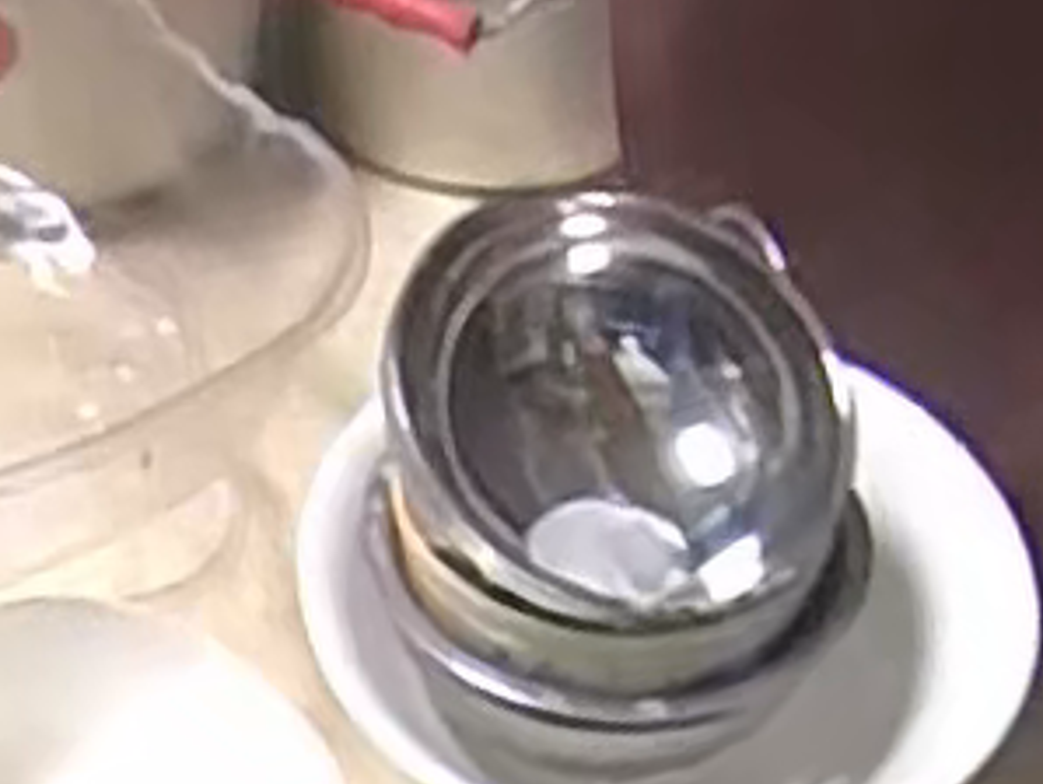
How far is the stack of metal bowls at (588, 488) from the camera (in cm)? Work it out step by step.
Endpoints: (614, 190), (614, 726)
Real span ≈ 14.3 cm
Apparent span = 726 − 190 = 536 px
Focal length ≈ 2210 px
Depth = focal length × real span ÷ apparent span = 2210 × 14.3 ÷ 536 = 59.0 cm
